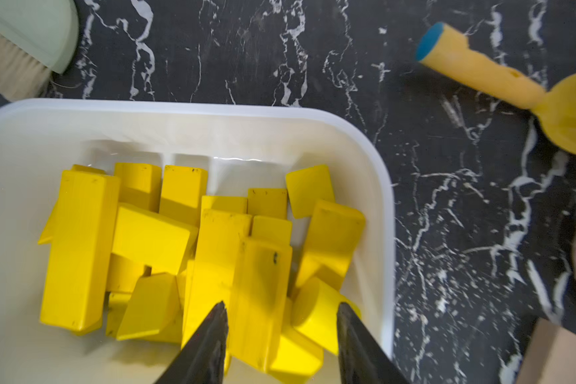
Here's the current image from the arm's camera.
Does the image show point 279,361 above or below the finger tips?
Below.
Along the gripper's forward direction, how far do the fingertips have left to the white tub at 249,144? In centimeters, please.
Approximately 9.5 cm.
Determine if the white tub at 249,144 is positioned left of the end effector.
Yes.
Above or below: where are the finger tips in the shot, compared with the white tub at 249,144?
Below.
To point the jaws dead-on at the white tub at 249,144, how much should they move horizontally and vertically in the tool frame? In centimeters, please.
2.6 cm left, 4.2 cm up.
